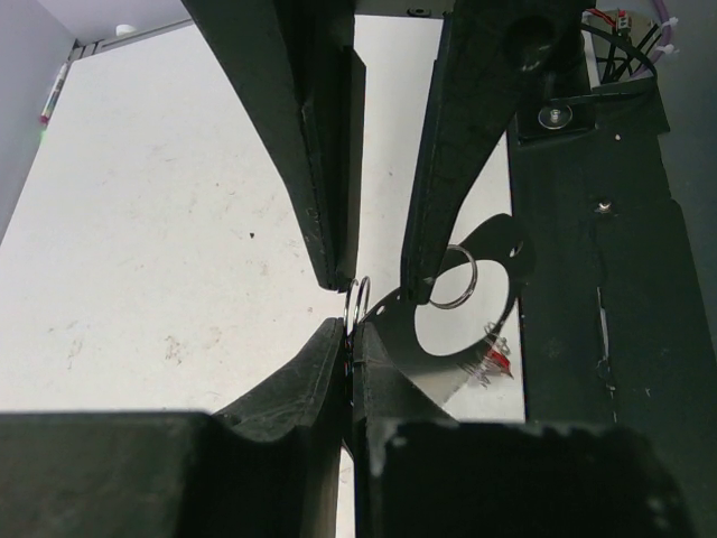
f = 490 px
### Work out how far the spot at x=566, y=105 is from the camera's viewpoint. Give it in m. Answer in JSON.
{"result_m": 0.455}

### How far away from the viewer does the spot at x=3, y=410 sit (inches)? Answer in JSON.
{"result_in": 22.3}

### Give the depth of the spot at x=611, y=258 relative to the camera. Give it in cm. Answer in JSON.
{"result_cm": 39.0}

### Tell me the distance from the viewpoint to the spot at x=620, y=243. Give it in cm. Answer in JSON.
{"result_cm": 39.3}

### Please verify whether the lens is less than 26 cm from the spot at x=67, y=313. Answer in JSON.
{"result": false}

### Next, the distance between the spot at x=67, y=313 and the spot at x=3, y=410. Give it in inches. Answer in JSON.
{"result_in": 5.1}

